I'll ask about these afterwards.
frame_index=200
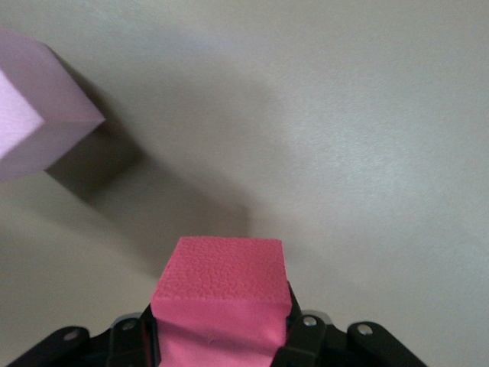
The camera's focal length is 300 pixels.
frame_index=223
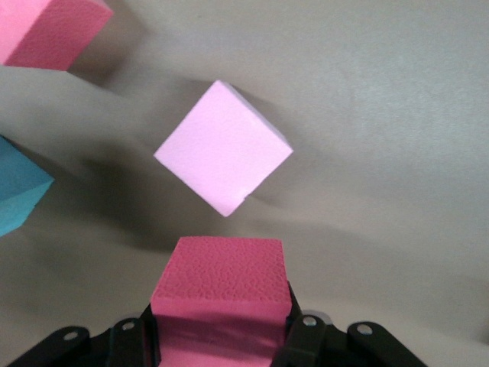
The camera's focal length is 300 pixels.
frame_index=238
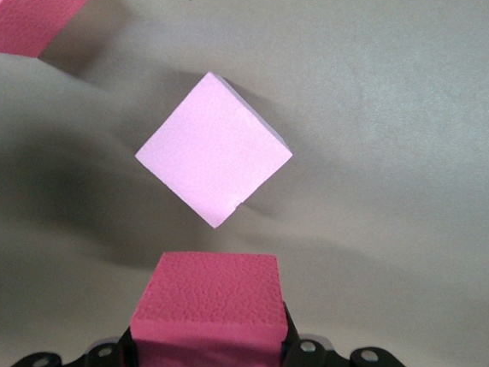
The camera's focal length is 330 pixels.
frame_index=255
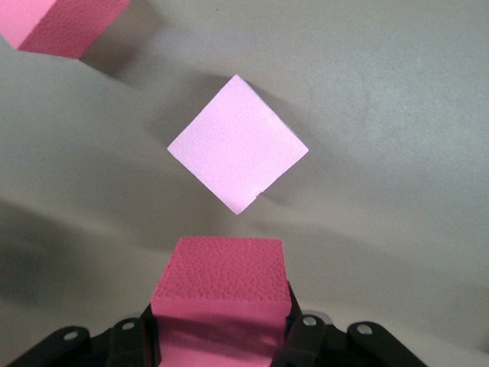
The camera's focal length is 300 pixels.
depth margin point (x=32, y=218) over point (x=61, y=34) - 8.2 centimeters.
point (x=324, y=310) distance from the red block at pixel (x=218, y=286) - 18.3 centimeters.
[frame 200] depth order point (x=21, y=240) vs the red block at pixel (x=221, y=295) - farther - Point (x=21, y=240).
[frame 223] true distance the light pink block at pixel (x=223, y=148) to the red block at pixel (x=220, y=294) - 8.4 centimeters.
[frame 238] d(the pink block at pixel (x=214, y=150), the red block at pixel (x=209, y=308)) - 8.0 centimeters.
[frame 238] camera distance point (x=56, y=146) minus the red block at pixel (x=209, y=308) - 11.2 centimeters.
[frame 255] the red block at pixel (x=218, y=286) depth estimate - 12.9 centimeters.
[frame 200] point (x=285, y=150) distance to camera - 19.6 centimeters.
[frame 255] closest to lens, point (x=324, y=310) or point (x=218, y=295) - Point (x=218, y=295).
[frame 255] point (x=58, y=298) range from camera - 29.1 centimeters.
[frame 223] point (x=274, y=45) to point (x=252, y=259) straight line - 15.2 centimeters.
